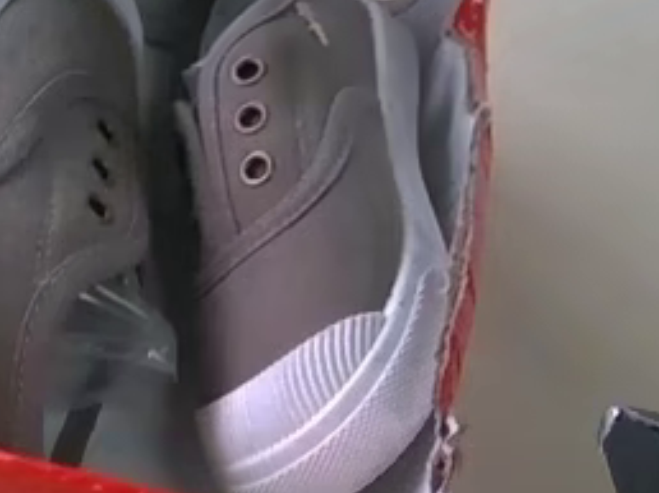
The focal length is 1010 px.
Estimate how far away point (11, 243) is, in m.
0.189
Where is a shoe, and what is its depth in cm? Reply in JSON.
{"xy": [323, 282], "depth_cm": 19.2}
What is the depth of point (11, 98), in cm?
19.8
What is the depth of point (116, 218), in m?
0.201
